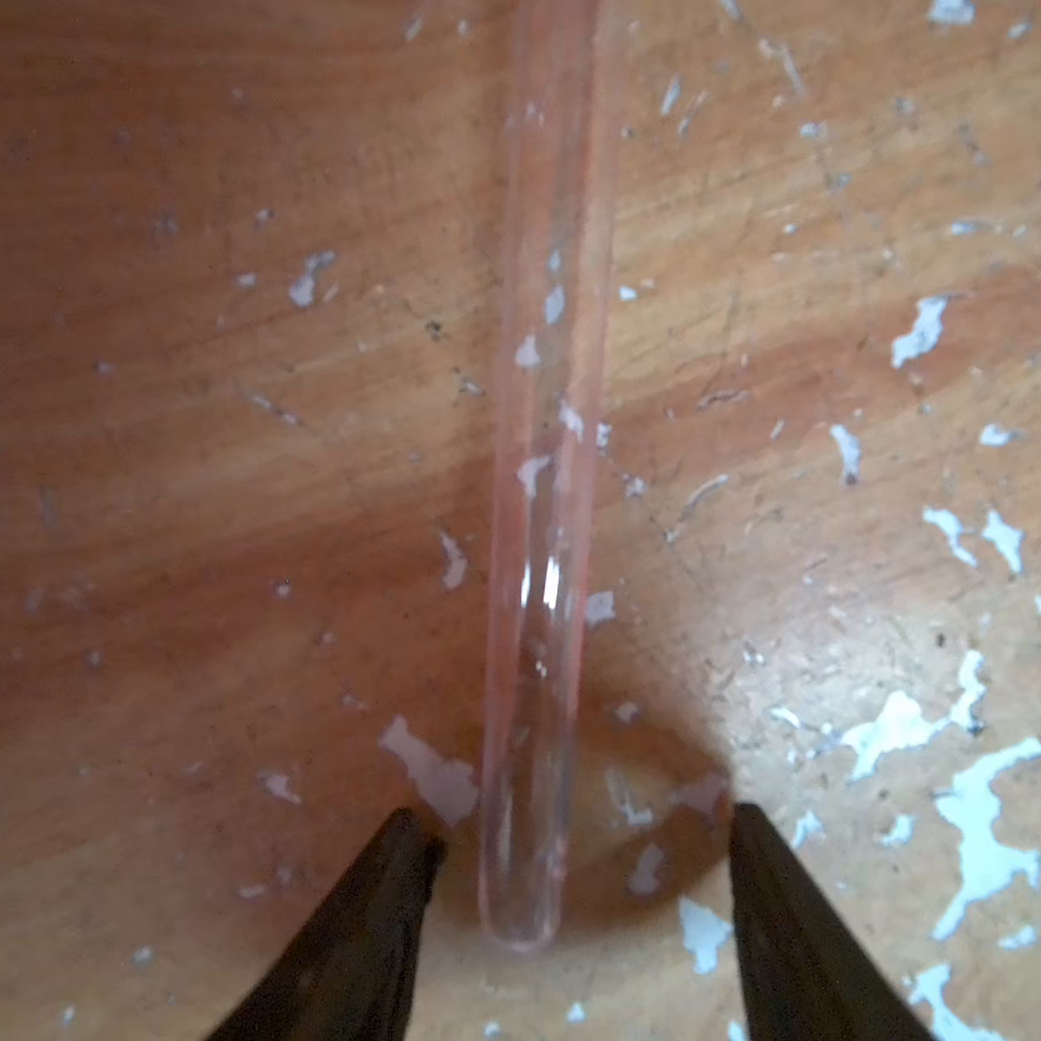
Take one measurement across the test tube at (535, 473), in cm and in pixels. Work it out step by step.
Physical size ≈ 1.5 cm
Edges: (495, 471), (594, 476)
Apparent size = √((594 − 495)² + (476 − 471)²) = 99 px
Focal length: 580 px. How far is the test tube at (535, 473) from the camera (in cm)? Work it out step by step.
Distance = focal length × physical size ÷ apparent size = 580 × 1.5 ÷ 99 = 8.8 cm
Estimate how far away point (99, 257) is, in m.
0.08
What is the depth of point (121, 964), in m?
0.10
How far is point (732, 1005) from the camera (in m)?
0.10
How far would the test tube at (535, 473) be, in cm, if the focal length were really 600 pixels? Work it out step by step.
Distance = focal length × physical size ÷ apparent size = 600 × 1.5 ÷ 99 = 9.1 cm
